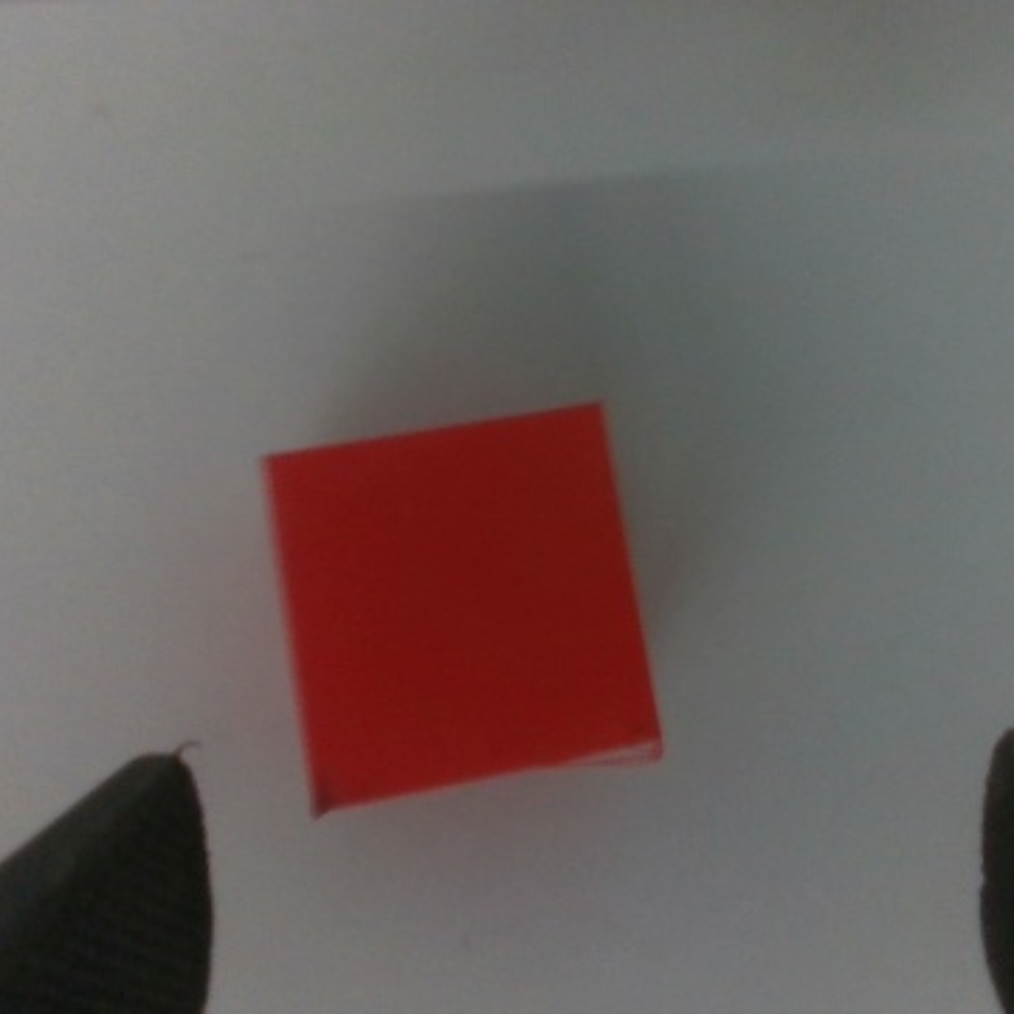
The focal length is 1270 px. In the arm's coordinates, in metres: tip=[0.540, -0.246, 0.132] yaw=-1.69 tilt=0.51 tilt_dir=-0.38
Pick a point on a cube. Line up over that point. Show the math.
Cube: pixel (463, 609)
Going straight down, the gripper lands at: (535, 765)
Error right in the image ≈ -0.010 m
Error up in the image ≈ 0.022 m
Image right, in the arm's axes = (cos(yaw), sin(yaw)) = (cos(-1.69), sin(-1.69)) = (-0.119, -0.993)
Image up, in the arm's axes = (-sin(yaw), cos(yaw)) = (0.993, -0.119)
Move = error right × image right + error up × image up = -0.010 × (-0.119, -0.993) + 0.022 × (0.993, -0.119) = (0.023, 0.007) m
Target = tip + move = (0.540, -0.246) + (0.023, 0.007) = (0.563, -0.239) m
Length of the move = √(0.023² + 0.007²) = 0.024 m
Already lined up (within 0.02 m)? 0.024 ≥ 0.02, so no
